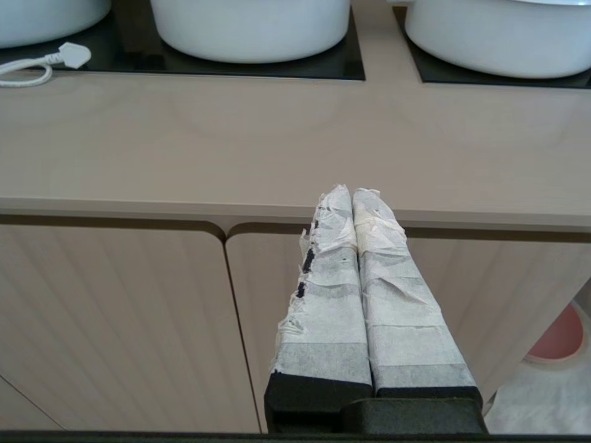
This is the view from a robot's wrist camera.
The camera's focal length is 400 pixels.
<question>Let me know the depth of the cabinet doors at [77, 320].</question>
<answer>About 0.533 m from the camera.</answer>
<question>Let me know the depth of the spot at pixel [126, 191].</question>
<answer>About 0.407 m from the camera.</answer>
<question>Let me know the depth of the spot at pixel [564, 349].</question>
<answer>About 0.696 m from the camera.</answer>
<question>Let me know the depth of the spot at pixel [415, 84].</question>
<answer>About 0.561 m from the camera.</answer>
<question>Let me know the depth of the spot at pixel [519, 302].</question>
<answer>About 0.459 m from the camera.</answer>
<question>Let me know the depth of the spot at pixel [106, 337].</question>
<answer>About 0.558 m from the camera.</answer>
